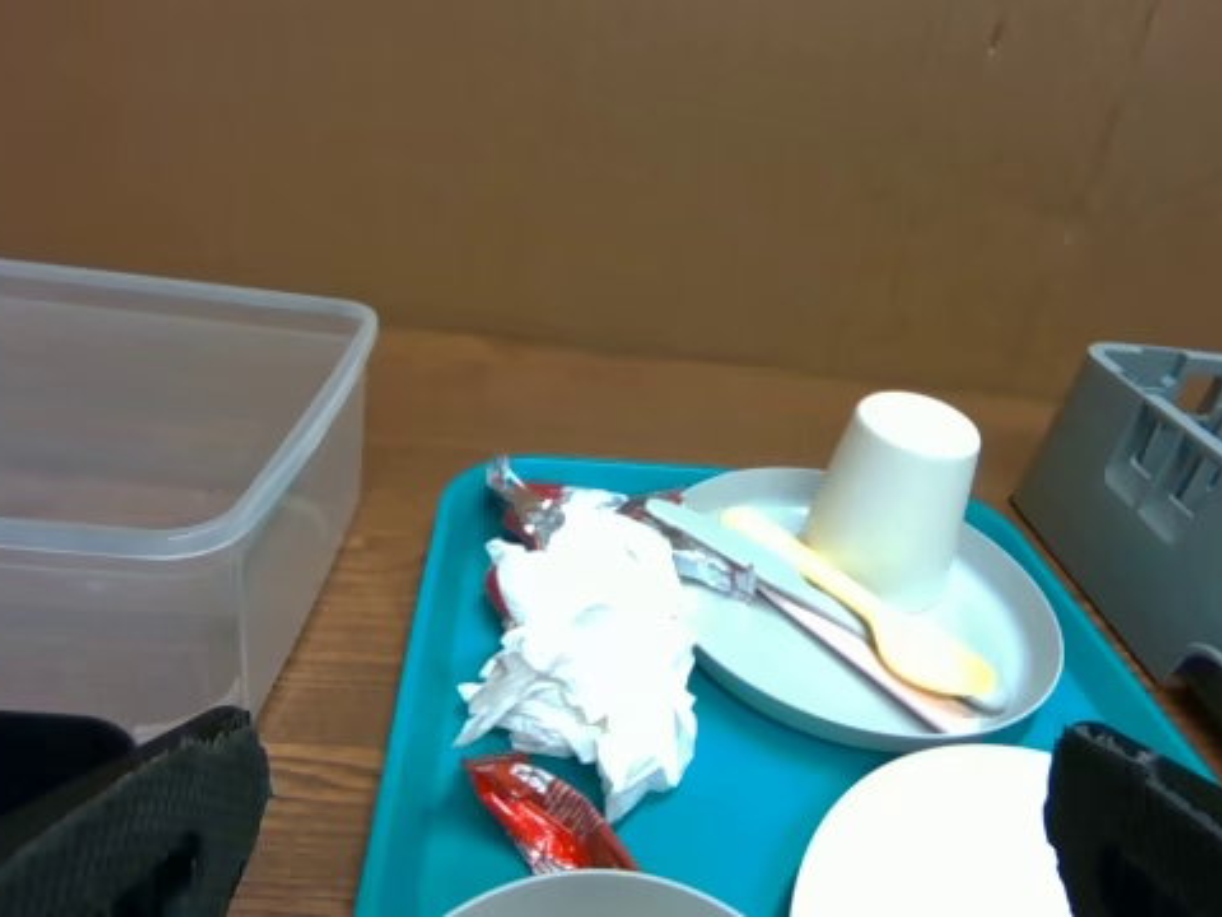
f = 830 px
Which half of the photo, left or right, would you crop off to get rid of the cup?
Answer:
Right.
To spot the cup near the end of an edge-to-edge sweep of the photo, should the sweep begin at the right or left edge?
Answer:
Left.
